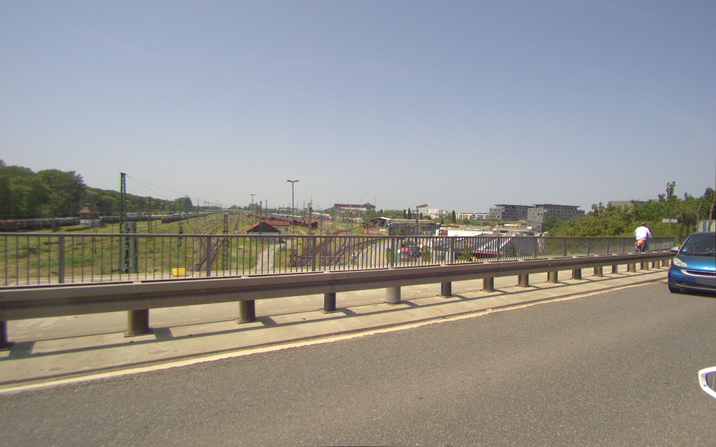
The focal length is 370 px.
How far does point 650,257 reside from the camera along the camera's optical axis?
14331mm

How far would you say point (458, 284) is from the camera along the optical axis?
839 centimetres

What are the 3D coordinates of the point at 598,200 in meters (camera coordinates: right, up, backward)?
(41.73, 4.38, -64.38)

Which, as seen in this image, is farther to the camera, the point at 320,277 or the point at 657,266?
the point at 657,266

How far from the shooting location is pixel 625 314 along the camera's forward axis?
21.1 feet

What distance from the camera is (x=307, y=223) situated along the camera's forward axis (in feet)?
198

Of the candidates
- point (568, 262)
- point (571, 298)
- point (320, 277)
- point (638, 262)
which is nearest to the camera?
point (320, 277)

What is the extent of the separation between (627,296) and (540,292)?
6.80 feet

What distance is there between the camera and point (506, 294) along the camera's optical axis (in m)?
7.68

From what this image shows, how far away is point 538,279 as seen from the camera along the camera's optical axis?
951cm

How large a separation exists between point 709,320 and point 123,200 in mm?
59687

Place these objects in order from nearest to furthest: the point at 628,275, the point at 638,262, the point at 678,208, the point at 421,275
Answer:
1. the point at 421,275
2. the point at 628,275
3. the point at 638,262
4. the point at 678,208

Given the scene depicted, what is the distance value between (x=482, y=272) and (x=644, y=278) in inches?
284

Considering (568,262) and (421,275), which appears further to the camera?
(568,262)

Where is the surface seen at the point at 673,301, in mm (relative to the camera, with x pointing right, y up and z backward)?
(6488, -1501, -7611)

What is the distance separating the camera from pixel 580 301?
7.63 meters

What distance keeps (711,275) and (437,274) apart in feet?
25.4

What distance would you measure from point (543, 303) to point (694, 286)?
18.9 ft

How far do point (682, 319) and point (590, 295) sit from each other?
204 centimetres

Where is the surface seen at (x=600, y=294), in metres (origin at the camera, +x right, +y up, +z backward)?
(5.46, -1.50, -8.36)

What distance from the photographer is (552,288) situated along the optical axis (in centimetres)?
860

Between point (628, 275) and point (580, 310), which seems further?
point (628, 275)

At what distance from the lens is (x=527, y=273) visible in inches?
409
